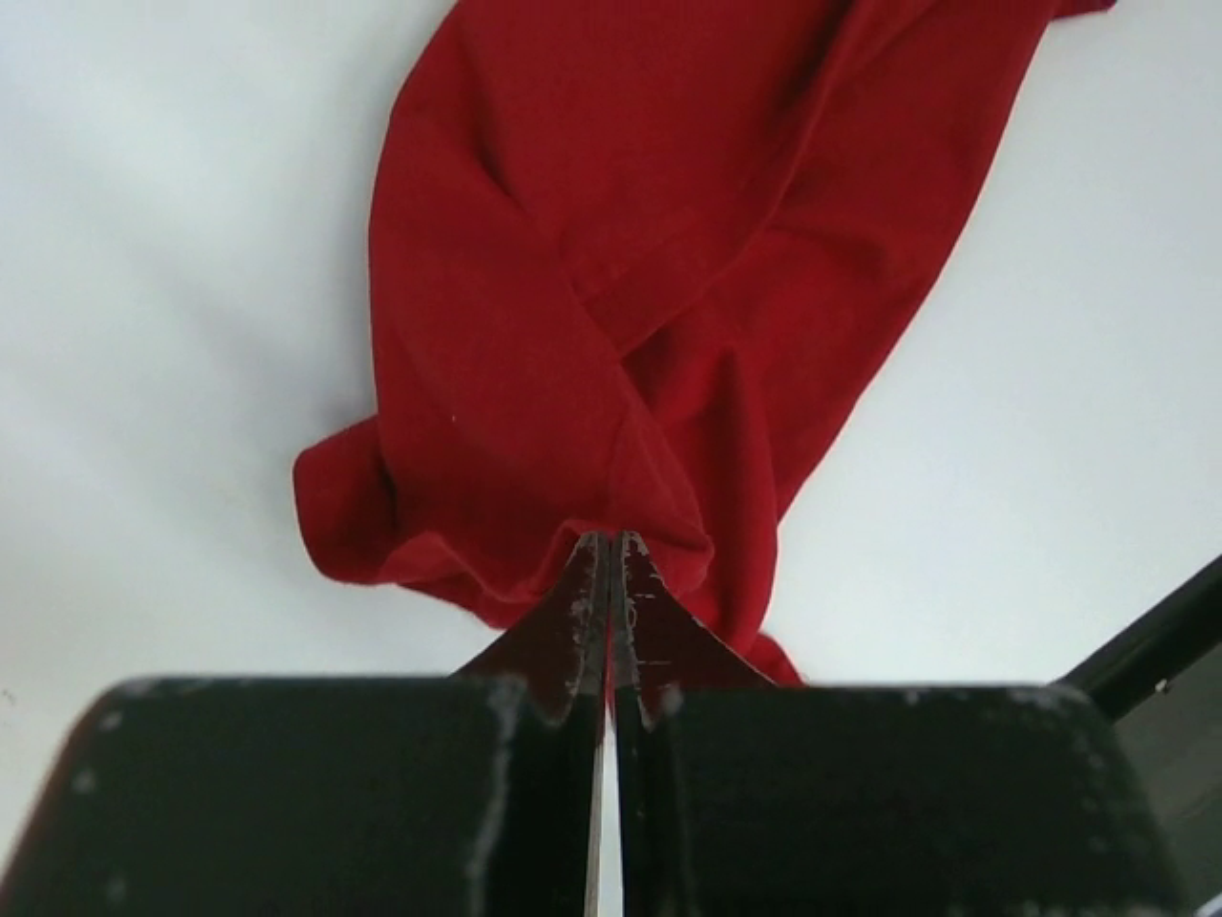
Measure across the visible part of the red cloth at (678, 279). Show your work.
True span ≈ 19.0 cm
Edges: (375, 197), (896, 339)
Apparent span = √((896 - 375)² + (339 - 197)²) = 540 px
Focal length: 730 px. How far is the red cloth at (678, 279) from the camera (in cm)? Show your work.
Depth = focal length · true span / apparent span = 730 · 19.0 / 540 = 25.7 cm
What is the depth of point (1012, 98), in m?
0.250
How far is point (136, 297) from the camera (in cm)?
26.5
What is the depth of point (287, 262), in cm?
26.4
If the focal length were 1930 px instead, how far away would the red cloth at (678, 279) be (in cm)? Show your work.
Depth = focal length · true span / apparent span = 1930 · 19.0 / 540 = 67.9 cm
